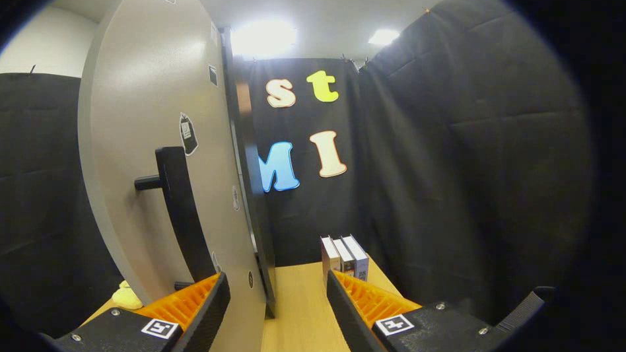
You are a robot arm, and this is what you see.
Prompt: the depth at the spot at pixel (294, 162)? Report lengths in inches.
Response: Around 46.1 in.

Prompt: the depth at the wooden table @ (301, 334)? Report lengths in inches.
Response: Around 17.1 in.

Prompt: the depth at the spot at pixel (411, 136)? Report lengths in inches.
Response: Around 37.8 in.

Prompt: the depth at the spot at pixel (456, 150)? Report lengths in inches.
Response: Around 28.3 in.

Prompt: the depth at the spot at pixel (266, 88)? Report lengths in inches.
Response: Around 45.4 in.

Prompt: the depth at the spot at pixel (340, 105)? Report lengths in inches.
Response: Around 50.2 in.

